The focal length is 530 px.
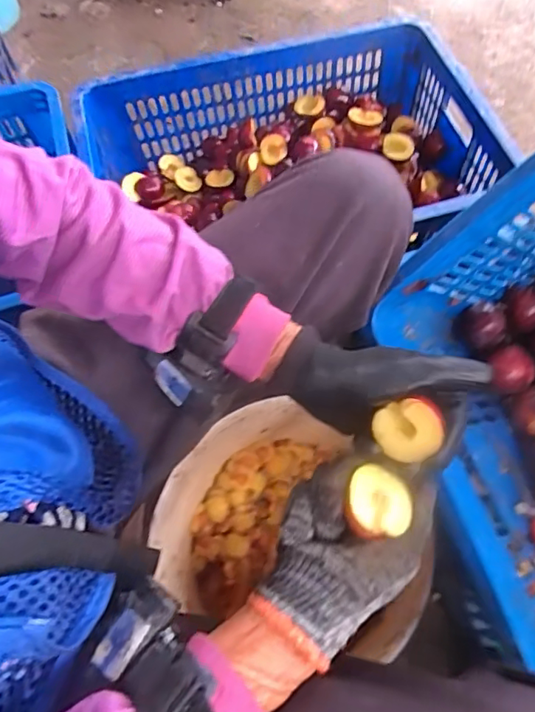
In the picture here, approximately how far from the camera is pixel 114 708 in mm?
309

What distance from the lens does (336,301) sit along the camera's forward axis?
1.400 feet

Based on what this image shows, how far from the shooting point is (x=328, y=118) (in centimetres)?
77.9

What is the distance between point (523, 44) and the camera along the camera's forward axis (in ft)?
3.629

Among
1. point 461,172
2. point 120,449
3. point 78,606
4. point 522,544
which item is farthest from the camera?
point 461,172

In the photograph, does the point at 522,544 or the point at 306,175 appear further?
the point at 522,544

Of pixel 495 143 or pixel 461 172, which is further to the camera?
pixel 461 172

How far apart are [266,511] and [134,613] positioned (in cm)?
29.5

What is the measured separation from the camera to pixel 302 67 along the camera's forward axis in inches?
29.57

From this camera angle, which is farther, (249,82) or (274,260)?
(249,82)

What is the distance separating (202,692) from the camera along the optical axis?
1.031 ft

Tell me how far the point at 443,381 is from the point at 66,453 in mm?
256

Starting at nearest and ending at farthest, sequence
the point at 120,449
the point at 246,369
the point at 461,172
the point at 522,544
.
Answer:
1. the point at 246,369
2. the point at 120,449
3. the point at 522,544
4. the point at 461,172

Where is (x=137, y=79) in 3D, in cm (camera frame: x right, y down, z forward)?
(-18.5, -40.1, 71.5)

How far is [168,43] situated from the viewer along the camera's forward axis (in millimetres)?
1233

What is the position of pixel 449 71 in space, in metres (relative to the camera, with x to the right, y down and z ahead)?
(0.265, -0.418, 0.689)

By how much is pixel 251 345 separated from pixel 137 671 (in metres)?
0.192

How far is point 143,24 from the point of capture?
1.251 meters

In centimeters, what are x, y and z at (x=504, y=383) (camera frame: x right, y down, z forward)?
(25.8, 2.5, 56.0)

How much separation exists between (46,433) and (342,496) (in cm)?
19.7

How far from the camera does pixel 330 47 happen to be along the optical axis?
28.72 inches

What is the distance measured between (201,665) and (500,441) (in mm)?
356

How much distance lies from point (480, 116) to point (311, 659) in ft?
2.131
